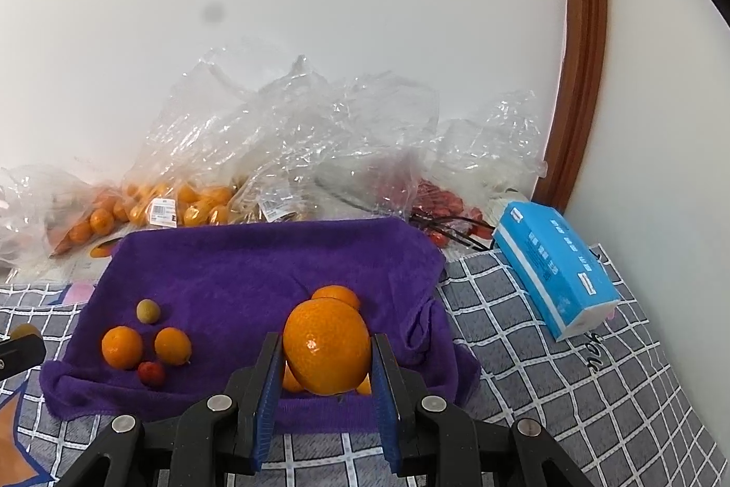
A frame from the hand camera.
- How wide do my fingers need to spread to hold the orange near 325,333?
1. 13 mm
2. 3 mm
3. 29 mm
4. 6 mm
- 3
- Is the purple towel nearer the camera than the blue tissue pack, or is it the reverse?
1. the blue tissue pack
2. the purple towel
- 1
